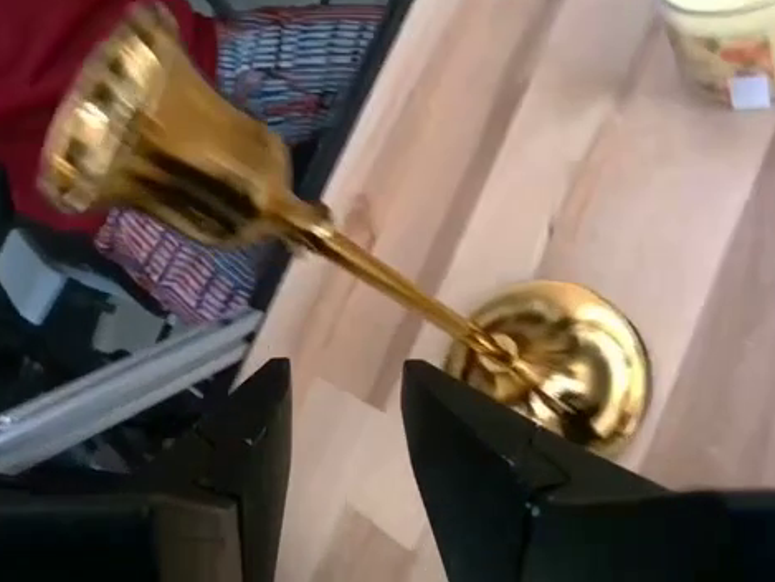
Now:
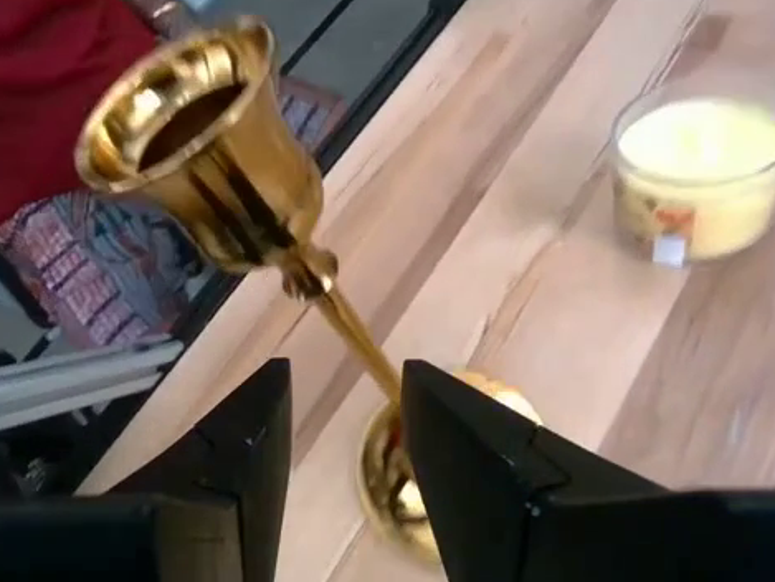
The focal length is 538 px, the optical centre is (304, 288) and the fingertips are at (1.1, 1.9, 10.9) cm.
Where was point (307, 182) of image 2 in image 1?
[258, 142]
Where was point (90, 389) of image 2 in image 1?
[188, 370]
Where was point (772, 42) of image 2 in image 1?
out of view
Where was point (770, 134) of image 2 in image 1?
out of view
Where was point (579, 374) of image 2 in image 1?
[661, 257]
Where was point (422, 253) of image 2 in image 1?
[471, 167]
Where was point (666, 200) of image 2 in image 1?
[730, 37]
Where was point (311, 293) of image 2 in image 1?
[315, 247]
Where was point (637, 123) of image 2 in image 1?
out of view
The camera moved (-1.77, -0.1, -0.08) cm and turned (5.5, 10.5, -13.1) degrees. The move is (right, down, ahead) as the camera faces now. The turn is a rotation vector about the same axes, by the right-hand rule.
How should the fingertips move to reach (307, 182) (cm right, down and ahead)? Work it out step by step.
Same point in image 1: (258, 142)
Lens distortion: small
With the camera's turn undone = (258, 142) rotated by (-5.5, -10.5, 13.1) degrees = (188, 175)
Parallax in x = 188 - 307 = -119 px
Pixels from centre = 188 - 304 = -116 px
Depth = (focal length · move right - pixels from centre · move ahead) / parallax = (538 · (-1.77) - (-116) · (-0.08)) / (-119) = (-952.26 - 9.28) / (-119) = -961.54 / (-119) = 8.1 cm
Right of the camera = (x - centre x) · depth / focal length = (307 - 304) · 8.1 / 538 = 0.0 cm
Down from the camera = (y - centre y) · depth / focal length = (182 - 288) · 8.1 / 538 = -1.6 cm
Offset = (right, down, depth) - fingertips = (0.0, -1.6, 8.1) - (1.1, 1.9, 10.9) = (-1.1, -3.5, -2.8) cm
Between the fingers? no
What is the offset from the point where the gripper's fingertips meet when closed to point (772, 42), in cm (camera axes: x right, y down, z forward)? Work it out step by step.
Same point in image 1: out of view, so can't triangulate
Depth ≈ 23.0 cm
Right of the camera ≈ 20.2 cm
Down from the camera ≈ -10.7 cm
Offset = (right, down, depth) - fingertips = (20.2, -10.7, 23.0) - (1.1, 1.9, 10.9) = (19.1, -12.6, 12.1) cm
Between the fingers? no
